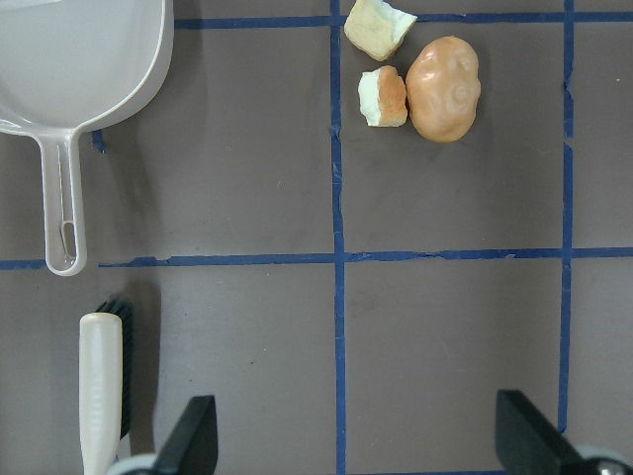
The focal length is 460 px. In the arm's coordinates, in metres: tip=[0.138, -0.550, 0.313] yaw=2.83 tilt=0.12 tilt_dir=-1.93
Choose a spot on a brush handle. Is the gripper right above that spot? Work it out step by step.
Brush handle: at (100, 329)
Going straight down, the gripper lands at: (330, 295)
Gap right in the image ≈ -0.215 m
Gap up in the image ≈ -0.021 m
Image right, in the arm's axes = (cos(yaw), sin(yaw)) = (cos(2.83), sin(2.83)) = (-0.952, 0.307)
Image up, in the arm's axes = (-sin(yaw), cos(yaw)) = (-0.307, -0.952)
Move = gap right · image right + gap up · image up = -0.215 · (-0.952, 0.307) + (-0.021) · (-0.307, -0.952) = (0.211, -0.046) m
Target = tip + move = (0.138, -0.550) + (0.211, -0.046) = (0.349, -0.596) m
Length of the move = √(0.211² + (-0.046)²) = 0.216 m
Lined up (within 0.02 m)? 0.216 ≥ 0.02, so no
